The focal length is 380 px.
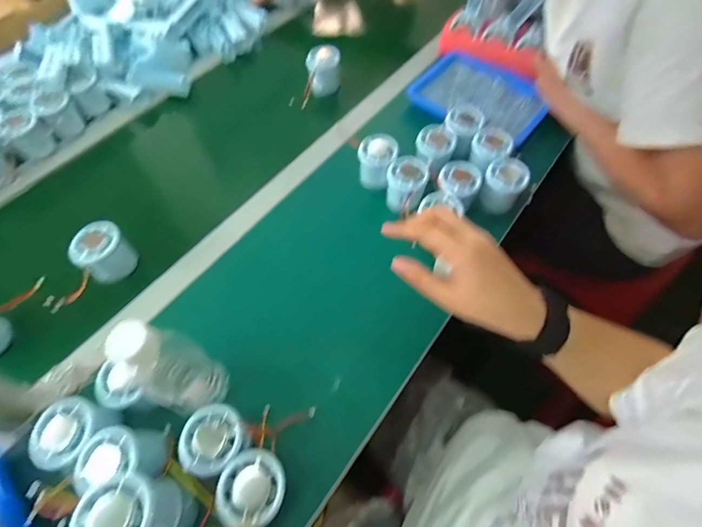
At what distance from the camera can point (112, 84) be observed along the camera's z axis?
0.693 meters

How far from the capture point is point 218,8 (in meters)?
0.842

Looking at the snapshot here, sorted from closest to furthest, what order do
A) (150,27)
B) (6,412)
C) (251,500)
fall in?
(251,500) → (6,412) → (150,27)

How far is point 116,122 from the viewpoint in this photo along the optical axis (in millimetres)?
669

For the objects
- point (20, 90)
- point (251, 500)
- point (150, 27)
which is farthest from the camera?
point (150, 27)

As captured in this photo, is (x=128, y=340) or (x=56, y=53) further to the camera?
(x=56, y=53)

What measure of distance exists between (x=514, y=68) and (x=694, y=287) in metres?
1.028

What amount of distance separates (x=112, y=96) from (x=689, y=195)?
94.0cm

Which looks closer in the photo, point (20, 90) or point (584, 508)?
point (584, 508)

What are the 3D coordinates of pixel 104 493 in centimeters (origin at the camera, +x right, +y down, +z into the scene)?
(-18.5, 17.2, 28.7)

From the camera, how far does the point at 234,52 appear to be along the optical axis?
775mm

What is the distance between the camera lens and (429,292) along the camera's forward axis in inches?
13.67

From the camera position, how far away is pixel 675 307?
1.264 m

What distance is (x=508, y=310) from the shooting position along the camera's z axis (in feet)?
1.084

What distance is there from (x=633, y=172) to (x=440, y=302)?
15.56 inches

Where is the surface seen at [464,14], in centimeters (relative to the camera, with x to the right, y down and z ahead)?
(21.7, -47.7, 73.4)

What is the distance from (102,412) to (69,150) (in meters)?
0.482

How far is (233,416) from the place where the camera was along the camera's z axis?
0.370 meters

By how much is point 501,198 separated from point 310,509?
451 mm

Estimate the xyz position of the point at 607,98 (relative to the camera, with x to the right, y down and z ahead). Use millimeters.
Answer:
(348, -224, 520)

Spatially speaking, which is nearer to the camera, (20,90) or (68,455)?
(68,455)

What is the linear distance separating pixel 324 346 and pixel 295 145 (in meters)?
0.590

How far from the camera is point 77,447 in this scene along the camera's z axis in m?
0.358
